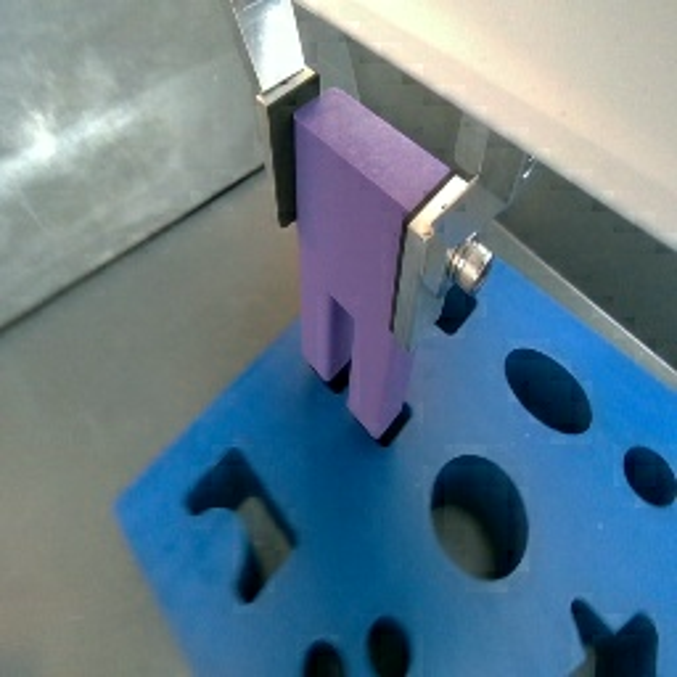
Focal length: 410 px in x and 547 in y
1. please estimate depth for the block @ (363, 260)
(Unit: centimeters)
13.7 centimeters.
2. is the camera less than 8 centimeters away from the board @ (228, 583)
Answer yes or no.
No.
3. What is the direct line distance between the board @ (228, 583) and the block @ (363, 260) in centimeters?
11.8 centimeters.
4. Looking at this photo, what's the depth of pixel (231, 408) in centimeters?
21.3 centimeters.
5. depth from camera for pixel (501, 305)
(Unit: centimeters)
23.8 centimeters.
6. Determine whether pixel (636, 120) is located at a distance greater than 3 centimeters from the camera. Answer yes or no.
Yes.
